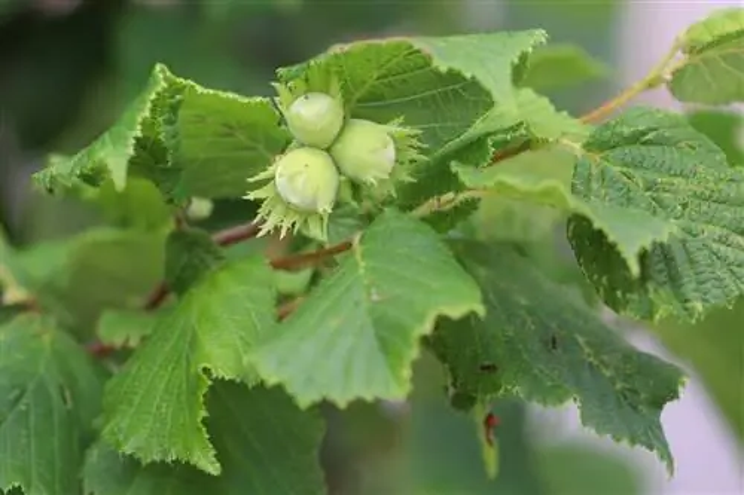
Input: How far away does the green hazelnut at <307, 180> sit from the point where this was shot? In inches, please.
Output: 19.3 inches
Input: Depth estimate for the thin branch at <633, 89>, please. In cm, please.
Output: 55.6 centimetres
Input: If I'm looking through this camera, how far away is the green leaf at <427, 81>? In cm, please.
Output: 50.2 centimetres
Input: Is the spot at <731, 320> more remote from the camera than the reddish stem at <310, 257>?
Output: yes
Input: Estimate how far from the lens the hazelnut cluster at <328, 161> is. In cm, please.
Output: 49.4 centimetres
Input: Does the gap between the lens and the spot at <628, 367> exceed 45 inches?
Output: no
